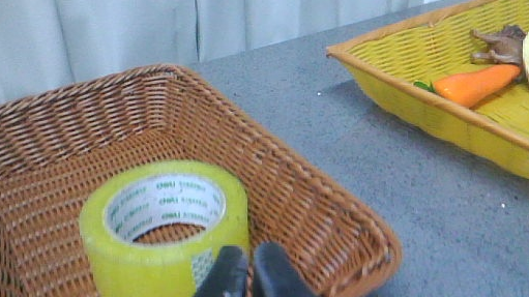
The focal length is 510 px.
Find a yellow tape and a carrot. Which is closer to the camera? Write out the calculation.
Yellow tape: pixel (147, 281), depth ≈ 29.7 cm
Carrot: pixel (465, 88), depth ≈ 50.1 cm
Comparison: 29.7 < 50.1
Answer: yellow tape
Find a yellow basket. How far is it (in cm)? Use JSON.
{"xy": [488, 134], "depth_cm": 41.0}
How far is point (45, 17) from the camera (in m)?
0.564
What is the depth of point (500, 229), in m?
0.399
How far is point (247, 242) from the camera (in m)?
0.332
